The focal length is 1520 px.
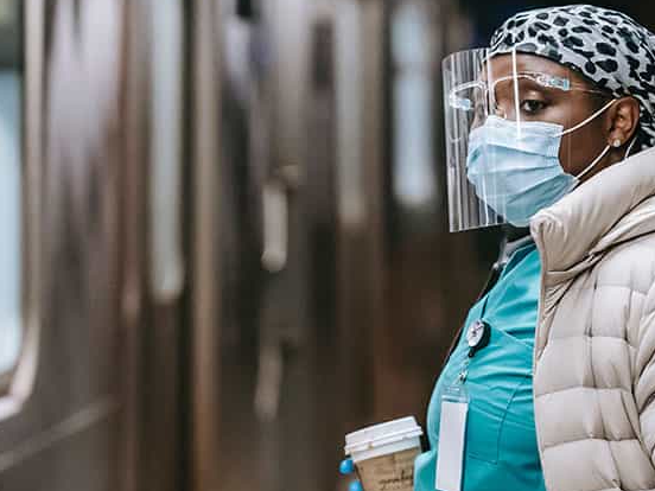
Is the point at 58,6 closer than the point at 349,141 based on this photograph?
Yes

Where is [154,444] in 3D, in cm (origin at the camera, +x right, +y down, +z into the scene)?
(-42, 48, 369)

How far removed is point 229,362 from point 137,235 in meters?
0.84

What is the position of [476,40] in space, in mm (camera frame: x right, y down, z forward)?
(940, -1292, 9547)

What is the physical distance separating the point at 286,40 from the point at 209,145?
0.78 metres

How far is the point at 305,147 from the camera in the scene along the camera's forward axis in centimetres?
505

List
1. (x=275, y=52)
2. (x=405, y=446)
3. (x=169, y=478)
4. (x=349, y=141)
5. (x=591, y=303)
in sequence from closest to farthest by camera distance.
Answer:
(x=591, y=303) < (x=405, y=446) < (x=169, y=478) < (x=275, y=52) < (x=349, y=141)

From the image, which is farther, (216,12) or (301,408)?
(301,408)

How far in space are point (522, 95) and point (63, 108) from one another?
1.49 m

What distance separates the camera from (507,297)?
6.04 feet

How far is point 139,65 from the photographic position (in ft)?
11.3

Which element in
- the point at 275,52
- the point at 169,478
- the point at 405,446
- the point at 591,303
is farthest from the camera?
the point at 275,52

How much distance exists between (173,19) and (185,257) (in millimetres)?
626

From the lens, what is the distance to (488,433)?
1.76 m

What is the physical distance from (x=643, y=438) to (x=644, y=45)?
0.47 metres

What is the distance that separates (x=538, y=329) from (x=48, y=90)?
5.16ft

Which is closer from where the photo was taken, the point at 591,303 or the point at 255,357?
the point at 591,303

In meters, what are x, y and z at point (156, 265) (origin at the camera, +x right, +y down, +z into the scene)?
(-0.41, 0.05, 3.64)

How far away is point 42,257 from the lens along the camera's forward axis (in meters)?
3.00

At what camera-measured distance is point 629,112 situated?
1.75m

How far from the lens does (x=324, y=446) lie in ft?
17.9

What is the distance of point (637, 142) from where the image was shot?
1.76 meters

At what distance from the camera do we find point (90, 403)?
3.22m
